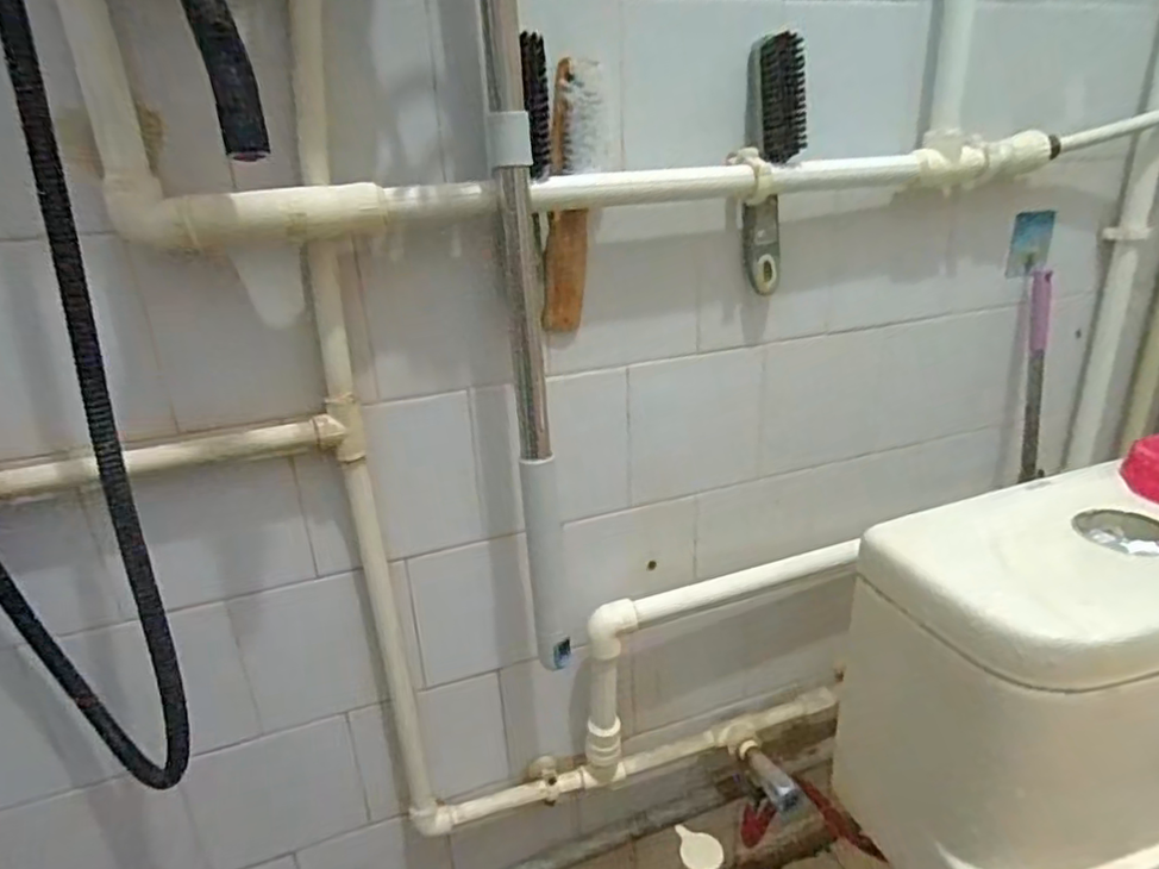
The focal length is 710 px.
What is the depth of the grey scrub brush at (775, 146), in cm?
62.2
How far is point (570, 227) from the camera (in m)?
0.564
